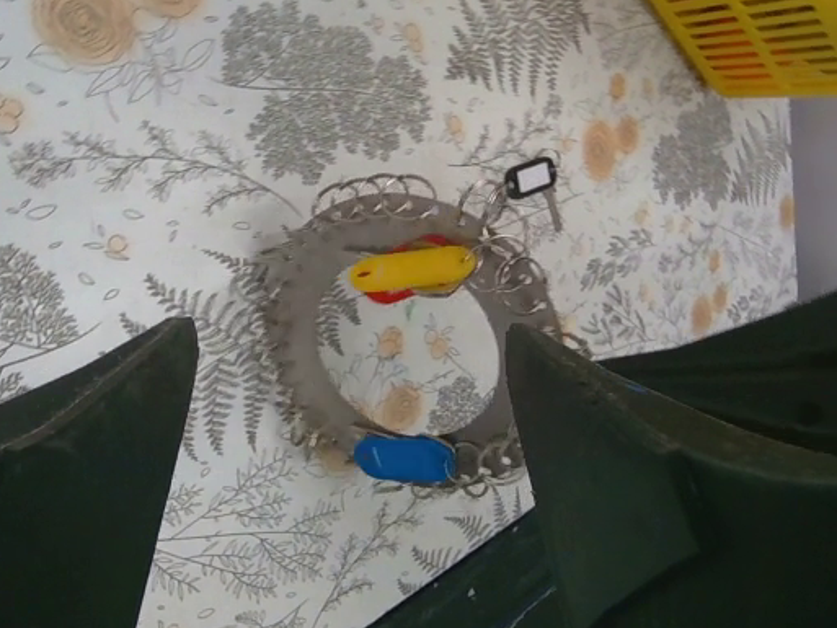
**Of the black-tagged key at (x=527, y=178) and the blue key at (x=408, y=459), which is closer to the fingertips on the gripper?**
the blue key

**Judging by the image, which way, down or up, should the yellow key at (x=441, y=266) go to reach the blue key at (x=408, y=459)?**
down

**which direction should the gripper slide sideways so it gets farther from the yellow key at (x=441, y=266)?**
left

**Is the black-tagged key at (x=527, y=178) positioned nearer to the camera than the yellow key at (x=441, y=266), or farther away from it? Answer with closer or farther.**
farther

